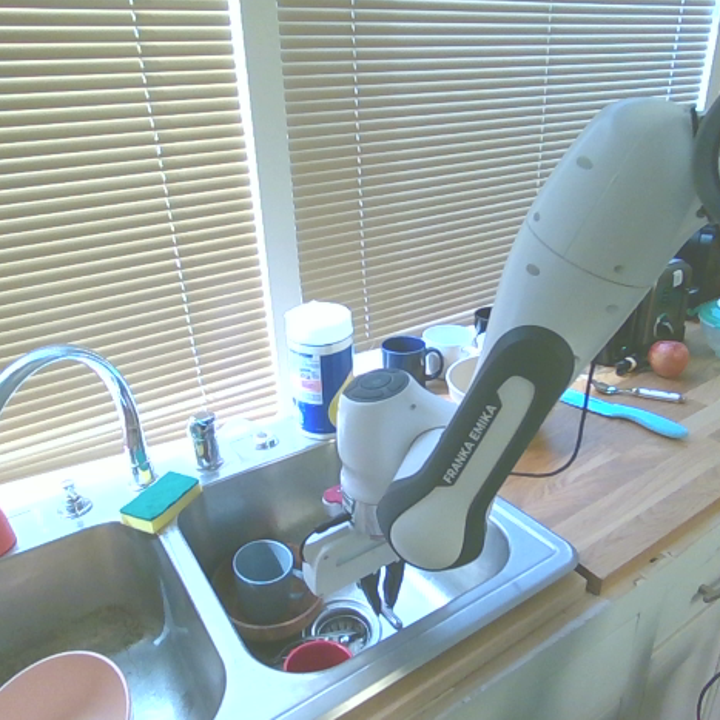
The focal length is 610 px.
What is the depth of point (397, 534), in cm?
53.1
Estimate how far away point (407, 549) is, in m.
0.53
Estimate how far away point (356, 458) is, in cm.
62.4
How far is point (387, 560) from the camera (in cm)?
72.1
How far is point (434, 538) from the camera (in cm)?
51.4
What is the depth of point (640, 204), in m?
0.40
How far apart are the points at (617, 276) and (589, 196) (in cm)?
6.0
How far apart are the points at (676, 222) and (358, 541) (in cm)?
45.5
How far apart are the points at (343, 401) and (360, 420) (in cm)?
3.0
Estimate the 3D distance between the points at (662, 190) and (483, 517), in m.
0.28
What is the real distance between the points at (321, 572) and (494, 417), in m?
0.31
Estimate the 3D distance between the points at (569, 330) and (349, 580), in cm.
40.9
